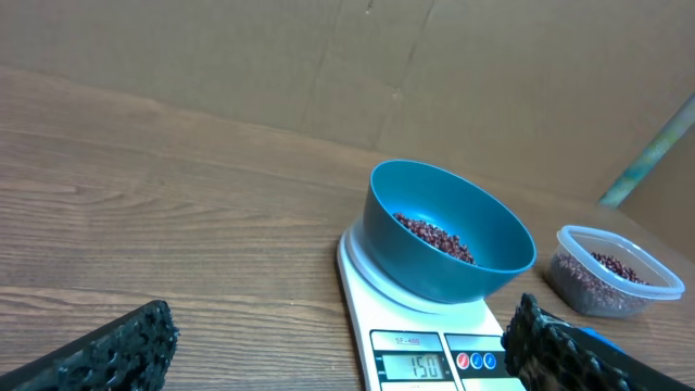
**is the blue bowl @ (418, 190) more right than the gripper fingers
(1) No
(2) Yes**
(2) Yes

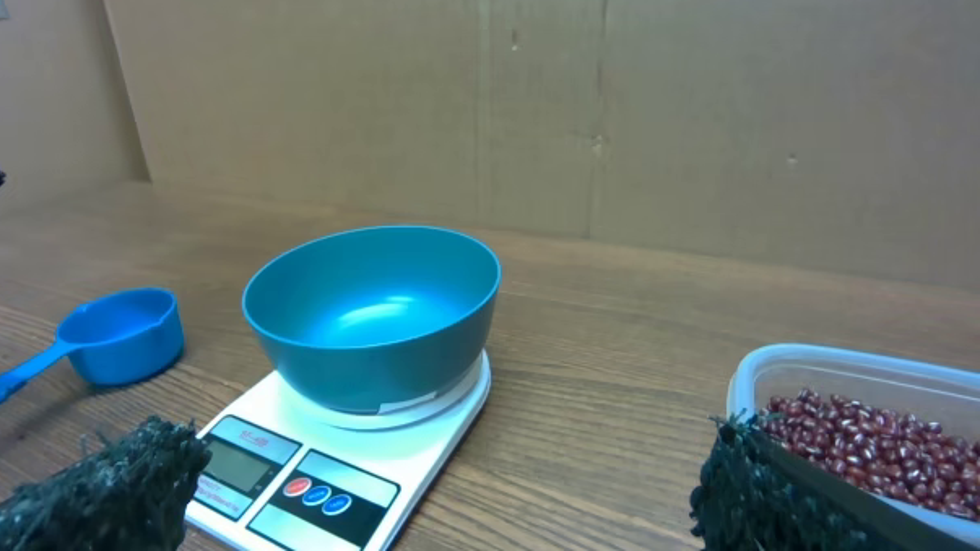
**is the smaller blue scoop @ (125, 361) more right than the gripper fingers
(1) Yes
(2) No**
(2) No

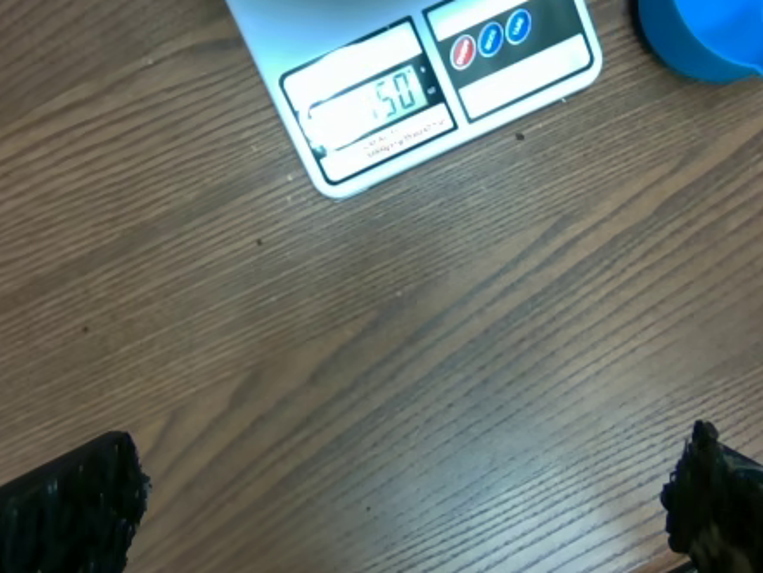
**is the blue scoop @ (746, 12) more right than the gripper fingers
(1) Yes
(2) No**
(1) Yes

